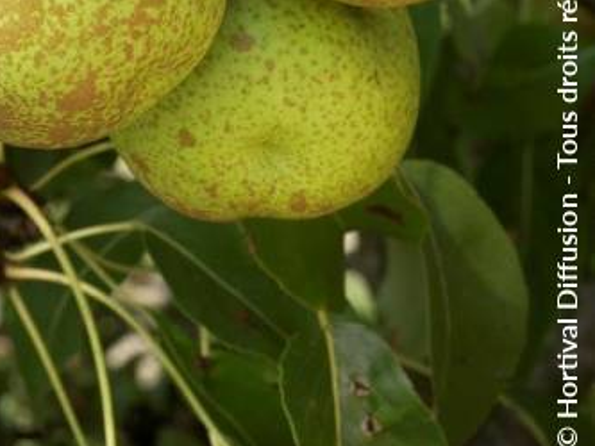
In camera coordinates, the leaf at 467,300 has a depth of 57.4 centimeters.
